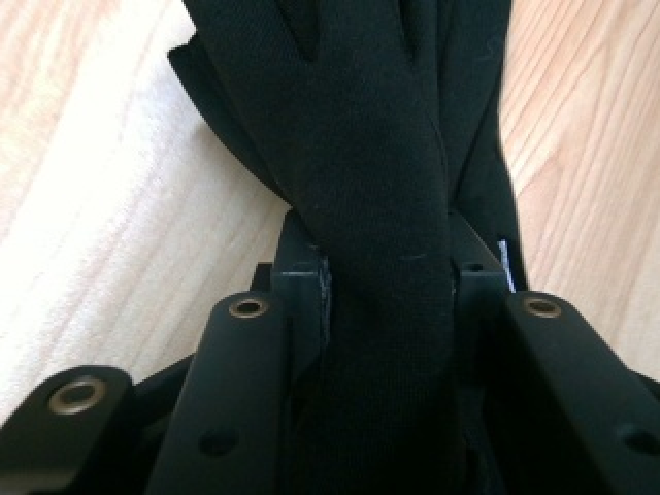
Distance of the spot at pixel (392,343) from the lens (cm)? 8 centimeters
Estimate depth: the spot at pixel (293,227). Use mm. 99 millimeters
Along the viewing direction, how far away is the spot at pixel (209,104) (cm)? 11 centimeters
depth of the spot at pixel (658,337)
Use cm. 13 centimeters
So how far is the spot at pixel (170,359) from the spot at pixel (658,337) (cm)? 14 centimeters
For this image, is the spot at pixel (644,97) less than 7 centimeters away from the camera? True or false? false
